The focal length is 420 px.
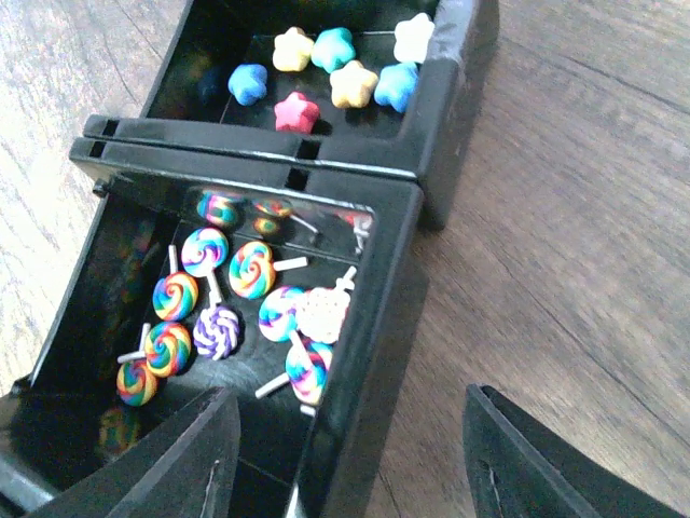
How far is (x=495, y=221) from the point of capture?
174 mm

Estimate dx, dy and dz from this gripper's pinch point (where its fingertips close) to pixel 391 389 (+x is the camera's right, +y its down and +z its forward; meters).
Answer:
(0.016, 0.013, 0.058)

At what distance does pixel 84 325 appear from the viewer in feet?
0.661

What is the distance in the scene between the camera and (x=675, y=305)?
0.471ft

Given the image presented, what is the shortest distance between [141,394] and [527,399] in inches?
6.98

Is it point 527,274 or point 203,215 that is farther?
point 203,215

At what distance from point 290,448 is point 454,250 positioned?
4.28 inches

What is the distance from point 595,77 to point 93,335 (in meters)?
0.258

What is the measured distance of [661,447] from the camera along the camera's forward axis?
13.5cm

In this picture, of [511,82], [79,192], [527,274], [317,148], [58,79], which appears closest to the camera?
[317,148]

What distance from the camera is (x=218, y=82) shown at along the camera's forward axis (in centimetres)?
23.7

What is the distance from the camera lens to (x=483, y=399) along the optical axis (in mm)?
83

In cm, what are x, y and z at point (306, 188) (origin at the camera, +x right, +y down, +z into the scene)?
(-1.0, -2.0, 11.8)

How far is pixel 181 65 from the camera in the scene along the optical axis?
0.217 meters

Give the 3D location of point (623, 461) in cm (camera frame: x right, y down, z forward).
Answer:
(9.3, 6.7, 13.8)

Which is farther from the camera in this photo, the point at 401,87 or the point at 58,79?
the point at 58,79

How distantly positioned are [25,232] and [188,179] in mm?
234

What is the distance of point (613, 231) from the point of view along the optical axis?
15.7 cm

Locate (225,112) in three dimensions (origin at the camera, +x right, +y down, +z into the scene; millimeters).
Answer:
(-68, -85, 245)

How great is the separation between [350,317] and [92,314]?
0.161m

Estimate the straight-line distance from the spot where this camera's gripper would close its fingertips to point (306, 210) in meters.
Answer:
0.061

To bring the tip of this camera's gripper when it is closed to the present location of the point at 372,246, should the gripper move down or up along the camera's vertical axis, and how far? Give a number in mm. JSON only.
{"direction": "up", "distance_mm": 37}

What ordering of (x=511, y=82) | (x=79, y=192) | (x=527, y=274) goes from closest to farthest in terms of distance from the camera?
1. (x=527, y=274)
2. (x=511, y=82)
3. (x=79, y=192)

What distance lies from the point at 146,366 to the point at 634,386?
8.28 inches

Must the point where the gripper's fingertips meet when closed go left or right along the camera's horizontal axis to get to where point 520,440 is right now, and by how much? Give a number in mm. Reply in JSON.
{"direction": "right", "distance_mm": 27}

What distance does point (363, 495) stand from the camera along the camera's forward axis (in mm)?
147
